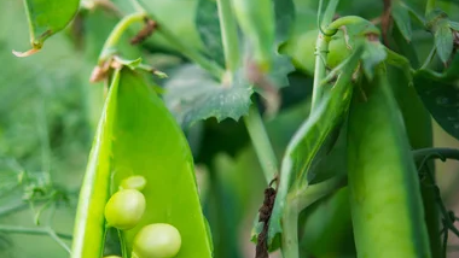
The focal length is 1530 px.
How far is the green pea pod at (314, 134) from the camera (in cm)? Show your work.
Opposite edges: (361, 50), (272, 218)
Physical span: about 3.4 cm
Span in pixels = sqrt((361 - 272)^2 + (218 - 50)^2) = 190 px
Distance from the camera = focal length * physical span / span in pixels = 1530 * 3.4 / 190 = 27.4 cm
